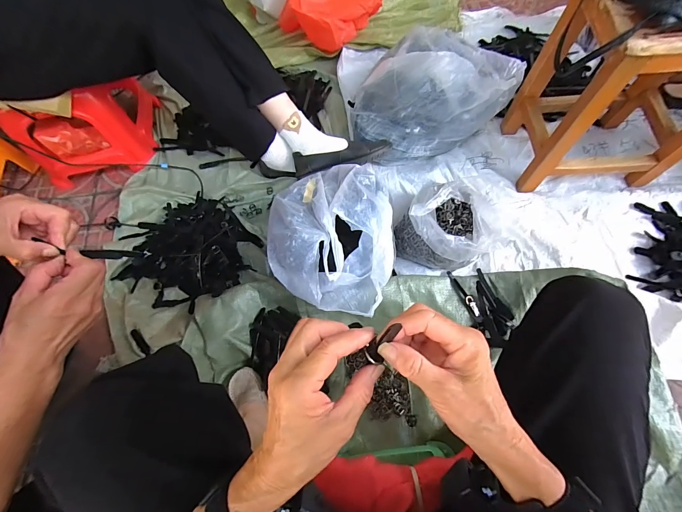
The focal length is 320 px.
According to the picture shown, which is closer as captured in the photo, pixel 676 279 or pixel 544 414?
pixel 544 414

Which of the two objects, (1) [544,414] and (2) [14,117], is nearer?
(1) [544,414]

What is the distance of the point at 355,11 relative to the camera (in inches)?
36.85

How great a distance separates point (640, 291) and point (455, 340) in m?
0.71

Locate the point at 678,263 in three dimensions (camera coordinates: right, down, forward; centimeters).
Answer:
(72.3, 1.6, 68.0)

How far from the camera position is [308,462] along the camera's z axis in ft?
0.70

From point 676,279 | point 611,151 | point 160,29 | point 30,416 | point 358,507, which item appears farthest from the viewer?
point 611,151

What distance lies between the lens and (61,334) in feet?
1.11

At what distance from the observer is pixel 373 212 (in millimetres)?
624

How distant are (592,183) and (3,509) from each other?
1.17 m

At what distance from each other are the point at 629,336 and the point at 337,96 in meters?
0.90

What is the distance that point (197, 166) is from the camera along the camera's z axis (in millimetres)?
895

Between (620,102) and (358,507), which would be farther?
(620,102)

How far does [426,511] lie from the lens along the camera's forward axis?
1.329ft

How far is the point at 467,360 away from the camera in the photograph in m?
0.23

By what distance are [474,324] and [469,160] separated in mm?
420

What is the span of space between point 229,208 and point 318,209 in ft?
0.94

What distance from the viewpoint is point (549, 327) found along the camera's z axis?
358 millimetres

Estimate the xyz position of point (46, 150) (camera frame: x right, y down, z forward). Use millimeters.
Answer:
(-708, -253, 763)

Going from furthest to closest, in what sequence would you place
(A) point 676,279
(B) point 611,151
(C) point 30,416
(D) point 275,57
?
(D) point 275,57, (B) point 611,151, (A) point 676,279, (C) point 30,416

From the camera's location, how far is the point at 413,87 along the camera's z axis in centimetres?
72.7

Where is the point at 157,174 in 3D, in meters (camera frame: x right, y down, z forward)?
(-0.506, -0.225, 0.875)

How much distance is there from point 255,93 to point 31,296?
558mm
